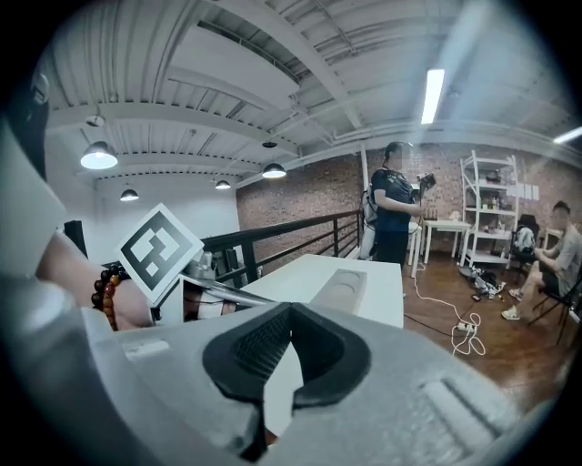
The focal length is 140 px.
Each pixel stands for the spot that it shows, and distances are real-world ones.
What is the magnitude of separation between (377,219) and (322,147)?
3.01 metres

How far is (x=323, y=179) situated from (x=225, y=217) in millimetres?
4088

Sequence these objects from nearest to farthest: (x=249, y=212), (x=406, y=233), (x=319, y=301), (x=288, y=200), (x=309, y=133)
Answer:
(x=319, y=301) → (x=406, y=233) → (x=309, y=133) → (x=288, y=200) → (x=249, y=212)

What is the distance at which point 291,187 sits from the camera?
3.97m

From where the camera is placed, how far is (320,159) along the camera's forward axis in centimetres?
328.4

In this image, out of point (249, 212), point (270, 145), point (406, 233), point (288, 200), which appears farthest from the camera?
point (249, 212)

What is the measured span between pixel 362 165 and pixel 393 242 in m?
2.36

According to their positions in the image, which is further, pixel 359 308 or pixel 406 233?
pixel 406 233

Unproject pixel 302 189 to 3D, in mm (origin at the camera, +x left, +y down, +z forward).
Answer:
(-262, -1298, 3777)

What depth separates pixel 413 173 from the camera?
2133 millimetres

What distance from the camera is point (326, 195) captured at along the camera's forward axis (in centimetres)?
340.5

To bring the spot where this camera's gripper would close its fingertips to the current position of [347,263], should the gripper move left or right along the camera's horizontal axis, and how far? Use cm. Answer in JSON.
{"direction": "right", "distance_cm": 31.8}

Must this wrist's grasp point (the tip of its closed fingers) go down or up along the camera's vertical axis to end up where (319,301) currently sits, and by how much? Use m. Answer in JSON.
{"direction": "down", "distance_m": 0.128}

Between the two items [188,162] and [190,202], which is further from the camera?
[190,202]

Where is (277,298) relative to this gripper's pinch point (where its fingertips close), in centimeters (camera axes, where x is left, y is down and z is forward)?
(5.1, 18.4, 38.6)

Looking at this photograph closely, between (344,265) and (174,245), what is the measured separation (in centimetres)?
75.4

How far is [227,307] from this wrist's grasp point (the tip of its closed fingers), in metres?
0.06

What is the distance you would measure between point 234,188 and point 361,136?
4990 mm

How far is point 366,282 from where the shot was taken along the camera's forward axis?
1.389ft

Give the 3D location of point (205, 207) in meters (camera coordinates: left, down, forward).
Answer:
(3.325, -1.051, 4.681)

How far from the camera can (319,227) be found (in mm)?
3528

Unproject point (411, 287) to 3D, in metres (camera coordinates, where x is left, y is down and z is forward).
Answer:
(-1.613, 0.704, 1.466)

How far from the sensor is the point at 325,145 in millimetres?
3180

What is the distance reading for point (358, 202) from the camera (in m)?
2.97

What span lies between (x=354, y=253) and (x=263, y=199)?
3.54 m

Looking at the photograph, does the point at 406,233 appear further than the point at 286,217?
No

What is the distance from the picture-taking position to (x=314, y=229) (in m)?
3.62
